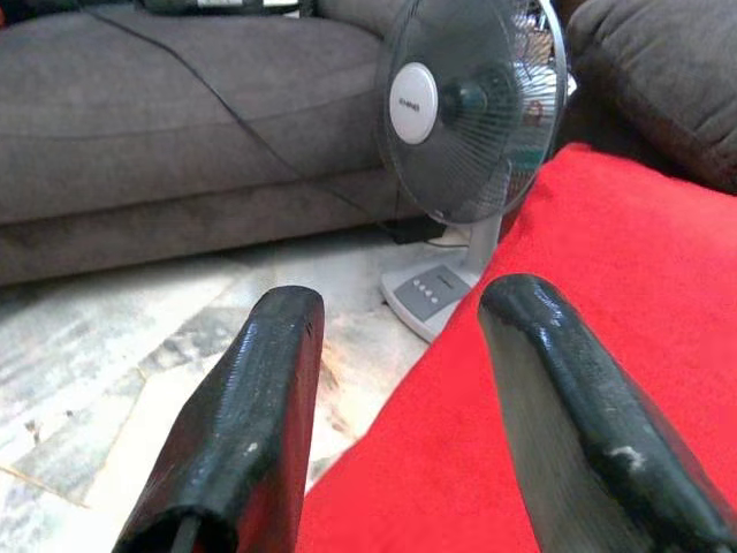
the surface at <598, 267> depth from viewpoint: 12.6 in
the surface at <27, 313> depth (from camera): 32.7 in
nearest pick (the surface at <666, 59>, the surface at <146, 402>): the surface at <666, 59>
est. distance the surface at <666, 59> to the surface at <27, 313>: 39.1 in
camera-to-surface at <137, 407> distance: 27.1 in
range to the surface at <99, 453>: 24.8 in
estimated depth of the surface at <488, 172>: 24.1 in
